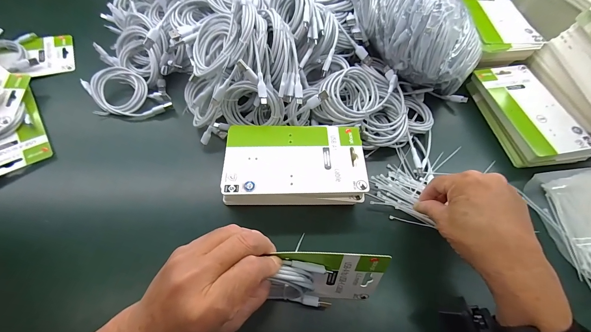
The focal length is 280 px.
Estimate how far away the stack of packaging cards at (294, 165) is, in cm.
36.7
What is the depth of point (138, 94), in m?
0.433
